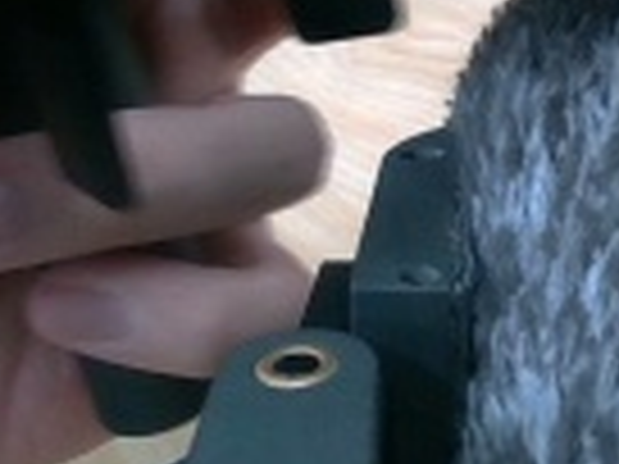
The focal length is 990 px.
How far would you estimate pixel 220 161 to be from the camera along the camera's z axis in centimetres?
13.0

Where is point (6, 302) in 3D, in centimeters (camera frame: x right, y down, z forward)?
(-4.9, 1.1, 18.1)

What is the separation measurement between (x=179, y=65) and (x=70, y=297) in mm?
42

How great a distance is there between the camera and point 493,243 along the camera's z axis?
0.098 metres

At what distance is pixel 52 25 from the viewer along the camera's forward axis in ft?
0.294

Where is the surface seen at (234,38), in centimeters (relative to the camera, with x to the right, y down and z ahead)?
(-1.2, -3.2, 16.5)

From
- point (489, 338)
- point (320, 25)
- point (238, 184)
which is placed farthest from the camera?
point (320, 25)

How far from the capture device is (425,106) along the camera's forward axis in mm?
349

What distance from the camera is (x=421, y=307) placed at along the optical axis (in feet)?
0.304

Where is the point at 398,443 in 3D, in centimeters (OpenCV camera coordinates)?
(0.9, 2.0, 9.6)

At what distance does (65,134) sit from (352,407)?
36mm

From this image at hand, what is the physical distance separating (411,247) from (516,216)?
1.1cm

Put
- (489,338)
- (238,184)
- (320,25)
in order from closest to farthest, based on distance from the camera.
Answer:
1. (489,338)
2. (238,184)
3. (320,25)

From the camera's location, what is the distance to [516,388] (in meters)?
0.091

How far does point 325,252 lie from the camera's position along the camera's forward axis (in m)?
0.303

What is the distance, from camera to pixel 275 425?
82 mm

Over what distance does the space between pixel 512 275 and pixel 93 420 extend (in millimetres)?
114

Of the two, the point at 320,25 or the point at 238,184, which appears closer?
the point at 238,184

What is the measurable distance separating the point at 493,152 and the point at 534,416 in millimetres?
28

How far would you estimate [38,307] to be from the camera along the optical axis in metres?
0.140
